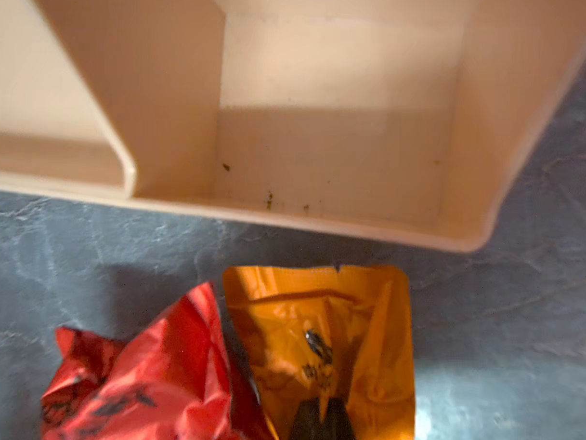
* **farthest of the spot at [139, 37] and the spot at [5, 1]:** The spot at [5, 1]
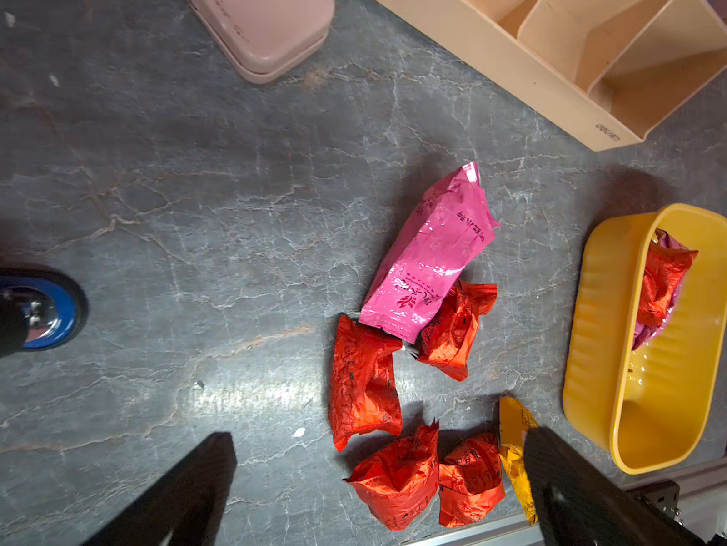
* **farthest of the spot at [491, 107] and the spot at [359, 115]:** The spot at [491, 107]
